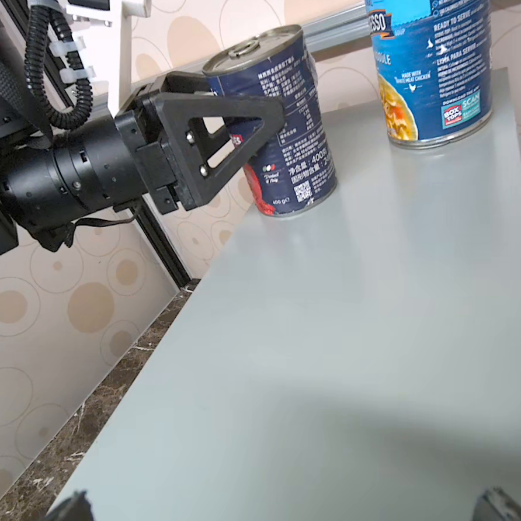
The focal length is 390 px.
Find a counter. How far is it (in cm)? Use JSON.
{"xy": [330, 368], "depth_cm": 18.8}
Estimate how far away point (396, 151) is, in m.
0.327
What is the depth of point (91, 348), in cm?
86.8
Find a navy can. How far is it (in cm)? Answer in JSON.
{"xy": [301, 143], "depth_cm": 28.2}
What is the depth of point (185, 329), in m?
0.248
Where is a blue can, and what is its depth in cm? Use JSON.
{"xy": [433, 64], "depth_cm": 27.2}
